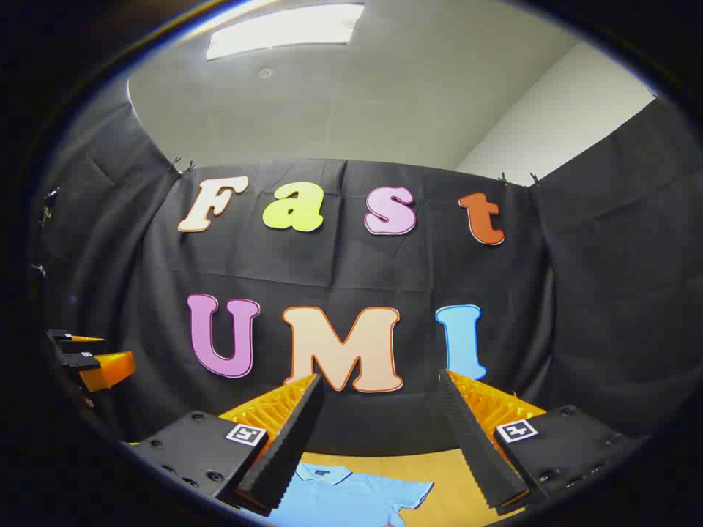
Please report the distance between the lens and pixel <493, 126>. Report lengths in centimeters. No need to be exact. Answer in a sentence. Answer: From the lens, pixel <493, 126> is about 196 cm away.
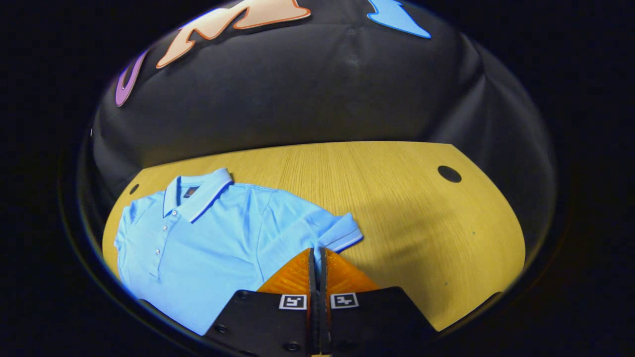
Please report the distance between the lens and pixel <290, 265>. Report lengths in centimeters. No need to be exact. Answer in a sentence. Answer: From the lens, pixel <290, 265> is about 10 cm away.
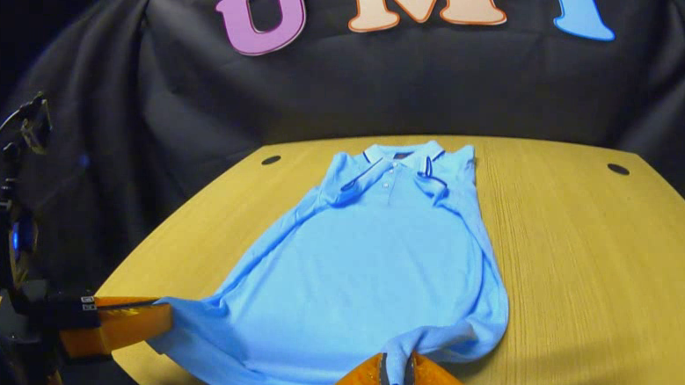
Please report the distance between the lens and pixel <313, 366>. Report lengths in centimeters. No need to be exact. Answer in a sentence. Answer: From the lens, pixel <313, 366> is about 20 cm away.
